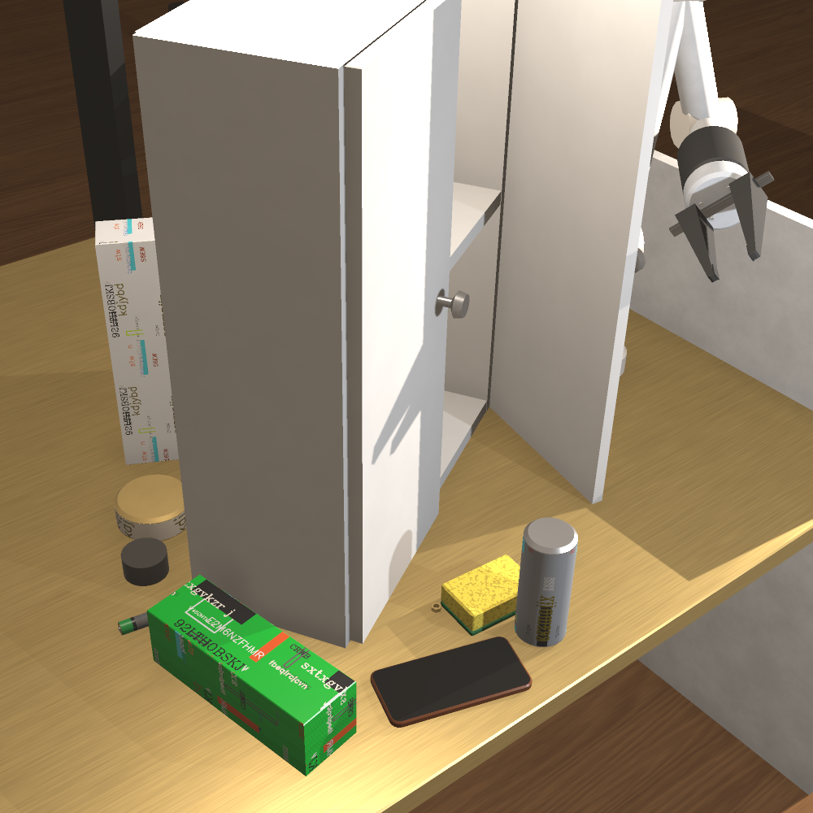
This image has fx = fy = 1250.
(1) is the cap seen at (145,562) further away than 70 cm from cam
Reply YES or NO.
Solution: YES
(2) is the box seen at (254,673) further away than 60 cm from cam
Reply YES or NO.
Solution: YES
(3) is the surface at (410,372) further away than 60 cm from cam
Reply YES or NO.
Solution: YES
